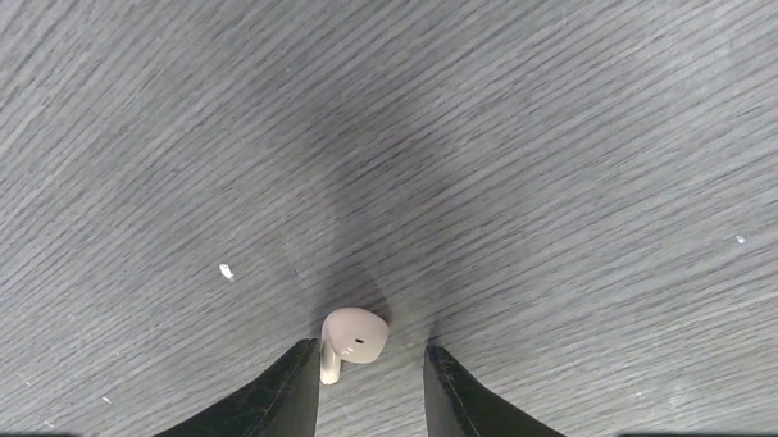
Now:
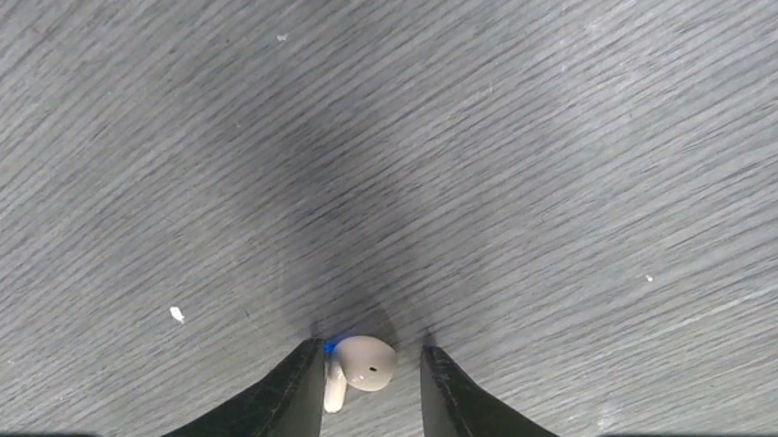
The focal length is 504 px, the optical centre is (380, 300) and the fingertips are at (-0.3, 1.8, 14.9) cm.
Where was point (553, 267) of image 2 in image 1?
[626, 226]
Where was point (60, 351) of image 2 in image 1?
[116, 307]
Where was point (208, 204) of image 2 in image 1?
[257, 156]
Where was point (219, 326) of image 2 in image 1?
[268, 284]
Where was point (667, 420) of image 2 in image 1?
[749, 402]
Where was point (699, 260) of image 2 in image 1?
out of view
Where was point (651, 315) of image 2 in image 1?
[740, 282]
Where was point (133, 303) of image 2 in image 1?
[184, 259]
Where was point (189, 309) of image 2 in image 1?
[238, 267]
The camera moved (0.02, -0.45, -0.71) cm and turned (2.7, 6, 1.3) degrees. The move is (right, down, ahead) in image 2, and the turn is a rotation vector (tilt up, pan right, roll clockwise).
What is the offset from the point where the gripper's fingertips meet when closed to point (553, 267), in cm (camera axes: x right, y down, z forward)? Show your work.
In image 1: (626, 226)
Lens distortion: small
Without the rotation = (626, 226) rotated by (-2.7, -6, -1.3) degrees = (561, 248)
Shift in y = 248 − 267 = -19 px
Pixels from centre = 248 − 300 = -52 px
Depth = (focal length × move down − pixels from centre × move ahead) ÷ shift = (504 × (-0.45) − (-52) × (-0.71)) ÷ (-19) = (-226.8 − 36.92) ÷ (-19) = -263.72 ÷ (-19) = 13.9 cm
Right of the camera = (x − centre x) × depth ÷ focal length = (553 − 380) × 13.9 ÷ 504 = 4.8 cm
Down from the camera = (y − centre y) × depth ÷ focal length = (267 − 300) × 13.9 ÷ 504 = -0.9 cm
Offset = (right, down, depth) − fingertips = (4.8, -0.9, 13.9) − (-0.3, 1.8, 14.9) = (5.1, -2.7, -1.0) cm
Between the fingers? no
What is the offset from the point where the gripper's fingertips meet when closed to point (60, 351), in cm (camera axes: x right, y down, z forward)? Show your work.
In image 1: (116, 307)
Lens distortion: small, but the parallax is too slight for a reliable depth
Estimated depth ≈ 15.7 cm
Right of the camera = (x − centre x) × depth ÷ focal length = (60 − 380) × 15.7 ÷ 504 = -10.0 cm
Down from the camera = (y − centre y) × depth ÷ focal length = (351 − 300) × 15.7 ÷ 504 = 1.6 cm
Offset = (right, down, depth) − fingertips = (-10.0, 1.6, 15.7) − (-0.3, 1.8, 14.9) = (-9.7, -0.2, 0.8) cm
Between the fingers? no
